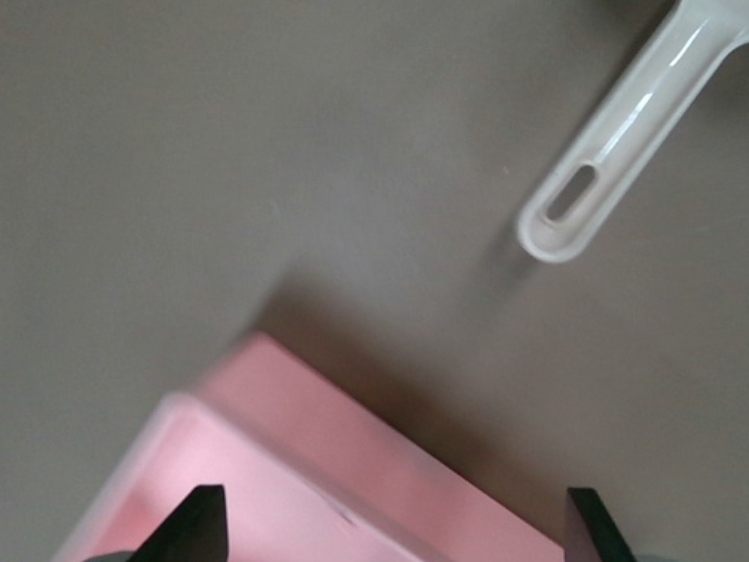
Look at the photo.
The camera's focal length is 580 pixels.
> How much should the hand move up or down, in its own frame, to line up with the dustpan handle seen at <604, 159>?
up: 0.124 m
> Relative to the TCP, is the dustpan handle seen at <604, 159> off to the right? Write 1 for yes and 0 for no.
1
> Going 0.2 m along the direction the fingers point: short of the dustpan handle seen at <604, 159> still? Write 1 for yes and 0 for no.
0
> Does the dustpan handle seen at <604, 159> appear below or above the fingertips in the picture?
above
